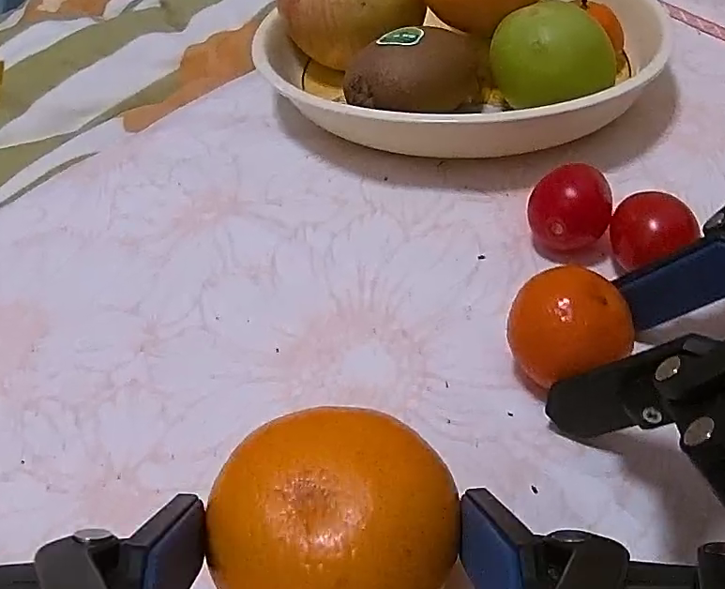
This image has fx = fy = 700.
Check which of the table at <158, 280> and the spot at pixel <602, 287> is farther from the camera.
The table at <158, 280> is more distant.
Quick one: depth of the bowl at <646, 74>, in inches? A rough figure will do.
It's 10 inches away.
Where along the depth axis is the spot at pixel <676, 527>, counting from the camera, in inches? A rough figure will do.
About 6 inches.
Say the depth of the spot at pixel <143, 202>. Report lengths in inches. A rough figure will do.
The spot at pixel <143, 202> sits about 12 inches away.
